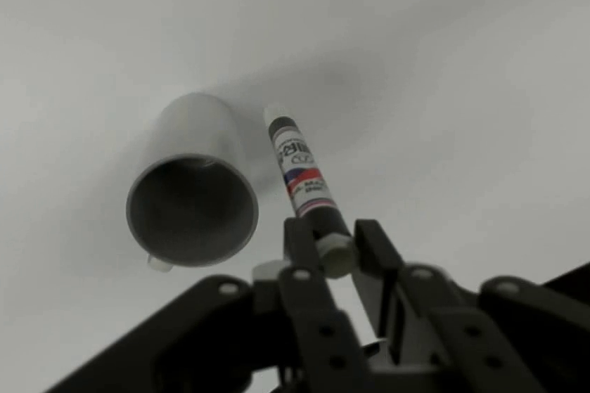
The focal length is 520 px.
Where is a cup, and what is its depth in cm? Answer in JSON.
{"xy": [191, 196], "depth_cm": 39.8}
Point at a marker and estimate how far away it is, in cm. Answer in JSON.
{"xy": [316, 208], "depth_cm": 19.0}
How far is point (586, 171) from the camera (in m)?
0.492
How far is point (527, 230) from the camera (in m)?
0.523
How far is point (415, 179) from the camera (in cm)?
48.3
